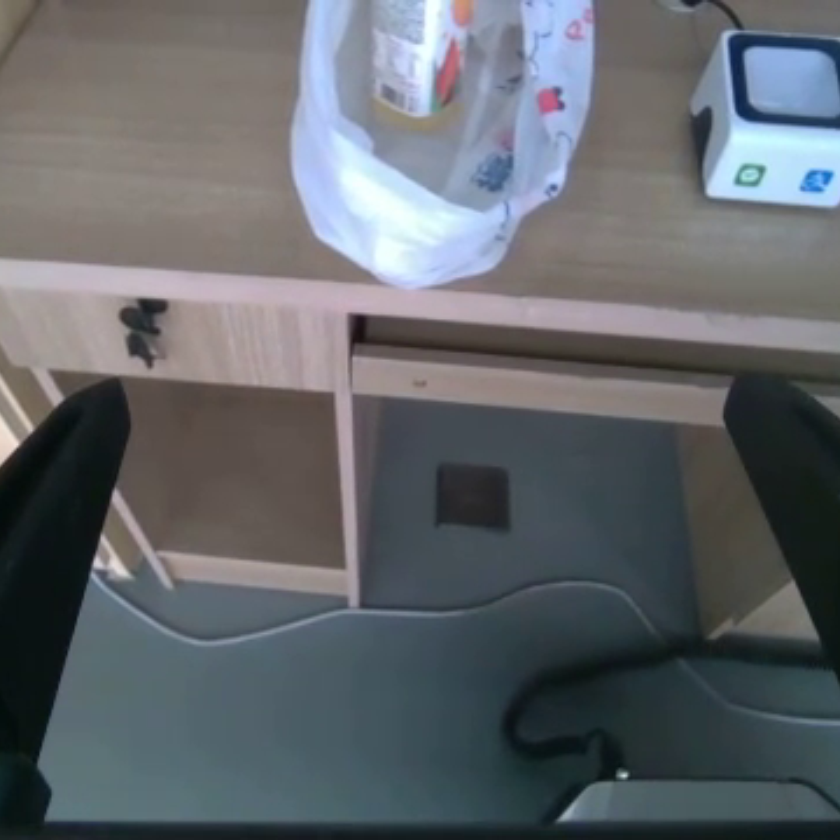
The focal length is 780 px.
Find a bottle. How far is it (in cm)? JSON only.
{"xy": [416, 47], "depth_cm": 55.5}
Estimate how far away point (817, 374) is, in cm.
59.6
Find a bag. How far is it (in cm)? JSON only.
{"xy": [416, 197], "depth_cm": 44.4}
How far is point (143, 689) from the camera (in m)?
1.095
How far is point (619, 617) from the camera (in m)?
1.144
